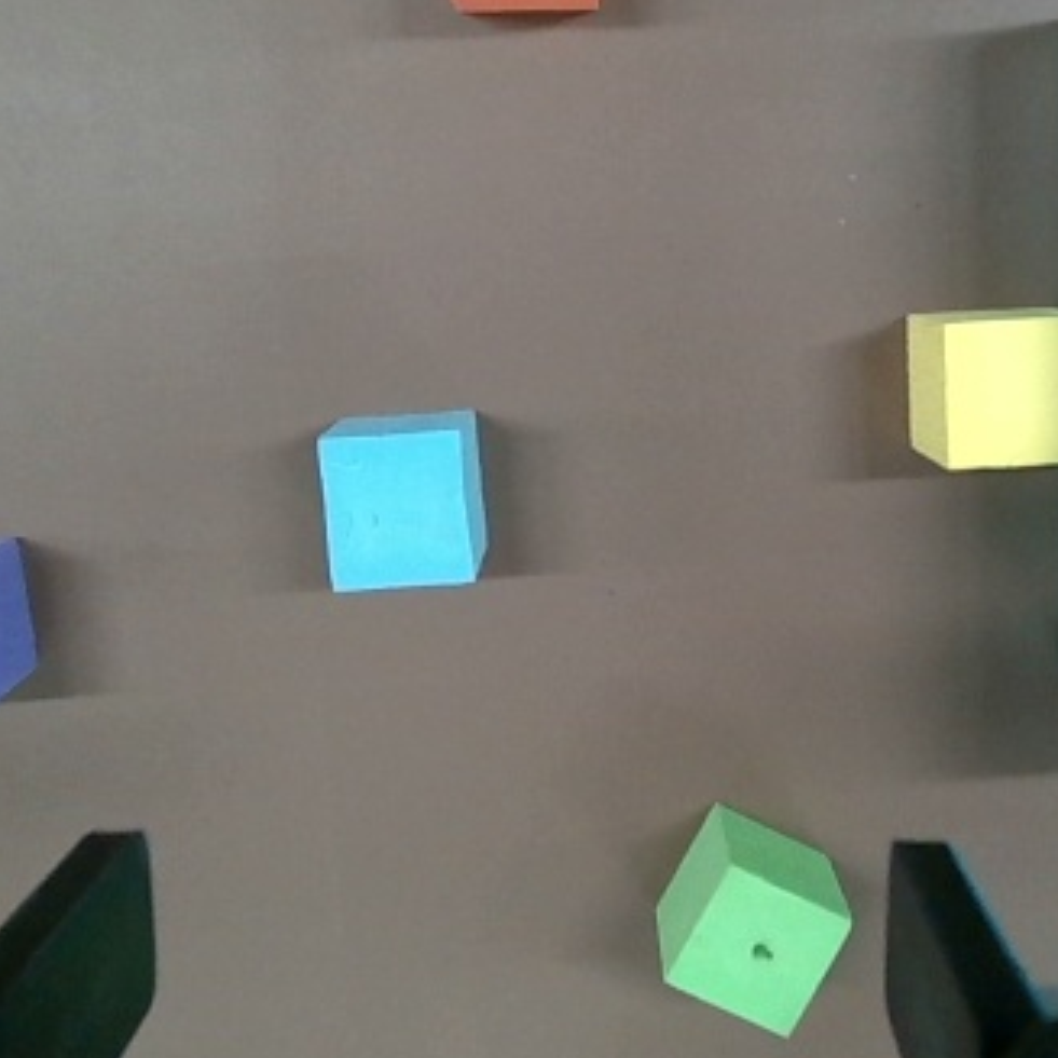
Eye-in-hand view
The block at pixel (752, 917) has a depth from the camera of 52.3cm.
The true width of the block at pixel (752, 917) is 8.0cm.
